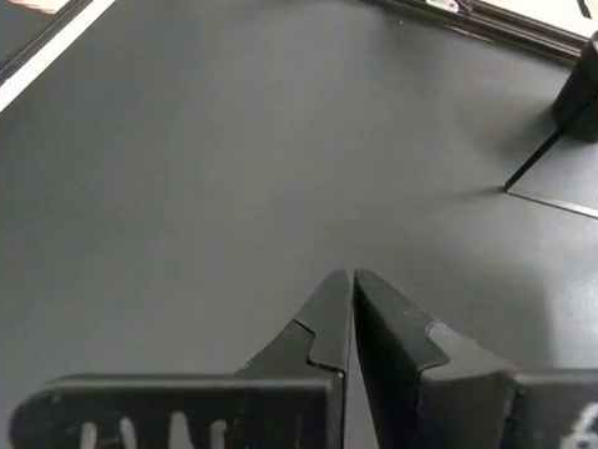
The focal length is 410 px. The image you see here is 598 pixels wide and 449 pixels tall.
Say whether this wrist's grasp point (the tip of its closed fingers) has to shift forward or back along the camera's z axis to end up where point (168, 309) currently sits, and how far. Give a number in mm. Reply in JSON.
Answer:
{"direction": "forward", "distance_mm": 197}

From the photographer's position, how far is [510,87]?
21.41 inches

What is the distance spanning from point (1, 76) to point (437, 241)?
1.470 ft

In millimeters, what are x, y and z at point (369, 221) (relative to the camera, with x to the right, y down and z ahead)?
(67, -3, 380)

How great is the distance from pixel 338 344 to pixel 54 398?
0.041m

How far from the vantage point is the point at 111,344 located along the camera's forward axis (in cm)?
28.7

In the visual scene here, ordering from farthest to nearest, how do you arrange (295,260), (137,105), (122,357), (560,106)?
1. (560,106)
2. (137,105)
3. (295,260)
4. (122,357)

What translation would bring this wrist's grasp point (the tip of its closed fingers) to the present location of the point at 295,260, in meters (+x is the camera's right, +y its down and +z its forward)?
(-0.019, 0.011, 0.237)

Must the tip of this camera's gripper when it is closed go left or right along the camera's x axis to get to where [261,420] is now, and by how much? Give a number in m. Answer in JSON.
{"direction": "left", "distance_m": 0.020}

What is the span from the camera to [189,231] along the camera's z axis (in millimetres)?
344

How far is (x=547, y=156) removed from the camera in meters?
0.477

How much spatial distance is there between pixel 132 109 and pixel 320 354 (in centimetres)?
40.6

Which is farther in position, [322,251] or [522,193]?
[522,193]

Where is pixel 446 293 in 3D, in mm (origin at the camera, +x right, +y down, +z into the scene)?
(130, 61, 351)

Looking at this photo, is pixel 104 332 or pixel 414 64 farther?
pixel 414 64

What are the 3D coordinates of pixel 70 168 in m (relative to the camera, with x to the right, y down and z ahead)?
(-0.196, -0.048, 0.359)

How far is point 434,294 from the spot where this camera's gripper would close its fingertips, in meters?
0.263

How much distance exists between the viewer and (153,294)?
311 mm

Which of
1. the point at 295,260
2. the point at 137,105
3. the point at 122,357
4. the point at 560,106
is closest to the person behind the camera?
the point at 122,357

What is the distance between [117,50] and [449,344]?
1.615 feet

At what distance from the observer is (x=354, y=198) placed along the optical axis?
391mm

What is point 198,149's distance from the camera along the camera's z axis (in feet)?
1.294

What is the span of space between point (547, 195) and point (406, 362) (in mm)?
461

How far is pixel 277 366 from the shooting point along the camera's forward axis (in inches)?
2.38

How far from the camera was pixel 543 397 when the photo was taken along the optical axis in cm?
3.4

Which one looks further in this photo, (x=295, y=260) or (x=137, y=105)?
(x=137, y=105)

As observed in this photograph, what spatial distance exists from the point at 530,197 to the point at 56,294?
0.456 m
